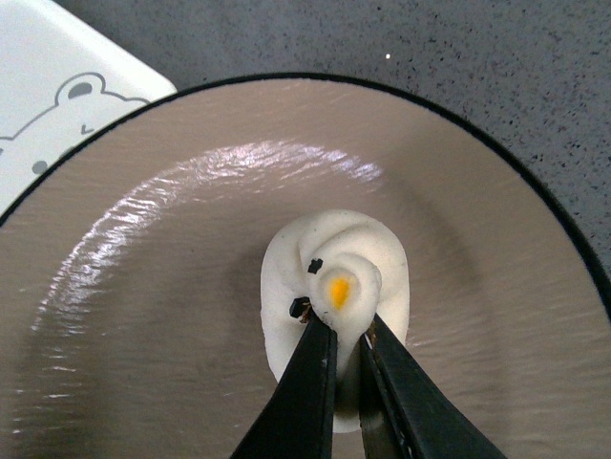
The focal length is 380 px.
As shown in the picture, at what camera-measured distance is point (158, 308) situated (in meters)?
0.151

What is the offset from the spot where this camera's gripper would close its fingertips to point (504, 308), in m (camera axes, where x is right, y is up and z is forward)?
(0.054, -0.002, 0.017)

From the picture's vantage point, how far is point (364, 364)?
0.254 feet

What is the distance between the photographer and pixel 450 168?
13.8cm

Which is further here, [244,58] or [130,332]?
[244,58]

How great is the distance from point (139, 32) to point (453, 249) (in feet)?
0.891

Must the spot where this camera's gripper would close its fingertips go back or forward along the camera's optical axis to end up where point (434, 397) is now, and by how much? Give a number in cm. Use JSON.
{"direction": "back", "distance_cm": 3.4}

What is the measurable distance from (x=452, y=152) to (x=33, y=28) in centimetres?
33.4

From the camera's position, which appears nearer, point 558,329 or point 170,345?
point 558,329

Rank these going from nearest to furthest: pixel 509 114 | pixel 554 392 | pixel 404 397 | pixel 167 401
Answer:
pixel 404 397 < pixel 554 392 < pixel 167 401 < pixel 509 114

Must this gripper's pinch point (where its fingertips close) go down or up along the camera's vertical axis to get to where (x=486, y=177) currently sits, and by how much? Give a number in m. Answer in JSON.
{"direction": "up", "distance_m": 0.041}

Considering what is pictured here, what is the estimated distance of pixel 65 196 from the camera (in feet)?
0.504

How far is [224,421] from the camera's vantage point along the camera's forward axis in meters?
0.128

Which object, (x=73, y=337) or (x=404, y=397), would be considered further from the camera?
(x=73, y=337)

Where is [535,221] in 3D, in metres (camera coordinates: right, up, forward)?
(0.074, 0.004, 0.121)

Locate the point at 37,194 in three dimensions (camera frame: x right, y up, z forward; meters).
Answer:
(-0.106, 0.016, 0.150)

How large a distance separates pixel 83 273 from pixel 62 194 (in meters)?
0.033

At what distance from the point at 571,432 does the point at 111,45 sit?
12.31 inches

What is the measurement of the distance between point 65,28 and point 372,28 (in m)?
0.228

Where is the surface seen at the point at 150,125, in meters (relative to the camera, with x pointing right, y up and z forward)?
(-0.065, 0.046, 0.160)

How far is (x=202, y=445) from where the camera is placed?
126 millimetres

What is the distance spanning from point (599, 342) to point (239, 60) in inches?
9.39

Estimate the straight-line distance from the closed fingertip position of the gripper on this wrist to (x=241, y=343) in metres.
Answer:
0.053

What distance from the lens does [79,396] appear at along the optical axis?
13.6 centimetres

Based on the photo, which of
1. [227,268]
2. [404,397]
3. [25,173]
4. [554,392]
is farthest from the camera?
[25,173]

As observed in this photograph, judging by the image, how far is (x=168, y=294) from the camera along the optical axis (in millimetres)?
154

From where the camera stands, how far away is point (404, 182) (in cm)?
14.7
